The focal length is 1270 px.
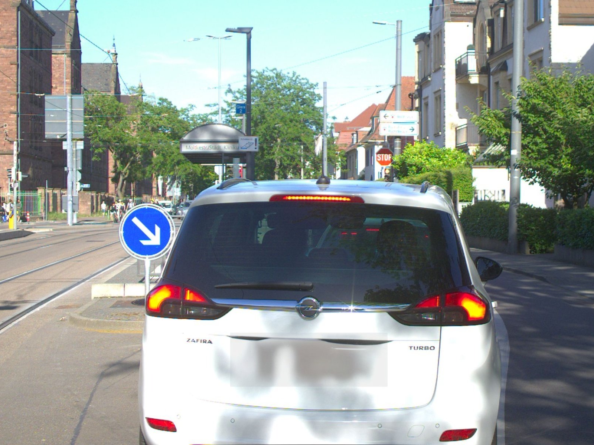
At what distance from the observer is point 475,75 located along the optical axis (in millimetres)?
64547

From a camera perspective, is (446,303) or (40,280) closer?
(446,303)

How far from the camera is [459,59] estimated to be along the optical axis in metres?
66.7

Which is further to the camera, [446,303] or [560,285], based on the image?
[560,285]

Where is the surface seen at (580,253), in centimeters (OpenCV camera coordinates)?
(663, 73, 2974)

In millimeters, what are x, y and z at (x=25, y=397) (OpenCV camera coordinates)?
(-2107, 1353, 9885)

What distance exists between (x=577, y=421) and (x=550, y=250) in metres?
25.4

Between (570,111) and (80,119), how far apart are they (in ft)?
132

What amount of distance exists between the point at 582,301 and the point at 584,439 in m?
11.9

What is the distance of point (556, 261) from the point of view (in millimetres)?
30304

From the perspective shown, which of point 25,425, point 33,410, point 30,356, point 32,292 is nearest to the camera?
point 25,425

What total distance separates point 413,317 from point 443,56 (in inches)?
2607

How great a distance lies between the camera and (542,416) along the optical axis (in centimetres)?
943

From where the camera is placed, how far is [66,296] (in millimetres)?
20324

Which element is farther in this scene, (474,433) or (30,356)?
(30,356)

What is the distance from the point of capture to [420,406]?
5.79m

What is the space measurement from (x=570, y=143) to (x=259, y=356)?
29385 mm

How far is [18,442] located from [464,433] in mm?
3449

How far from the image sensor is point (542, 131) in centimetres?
3475

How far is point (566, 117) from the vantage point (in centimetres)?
3008

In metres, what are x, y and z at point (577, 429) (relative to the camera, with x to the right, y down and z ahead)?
(1.97, 1.45, 8.91)

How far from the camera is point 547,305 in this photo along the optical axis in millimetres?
19306

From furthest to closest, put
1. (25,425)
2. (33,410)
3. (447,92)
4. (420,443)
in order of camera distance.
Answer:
(447,92)
(33,410)
(25,425)
(420,443)
